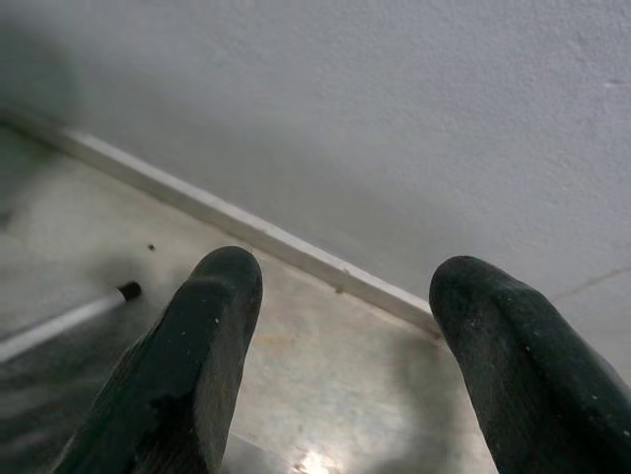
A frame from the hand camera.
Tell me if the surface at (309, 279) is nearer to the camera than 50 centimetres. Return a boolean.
False

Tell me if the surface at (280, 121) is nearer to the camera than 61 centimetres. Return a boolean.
True

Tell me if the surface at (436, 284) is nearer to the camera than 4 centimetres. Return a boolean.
False

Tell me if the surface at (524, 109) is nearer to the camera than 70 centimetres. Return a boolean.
True

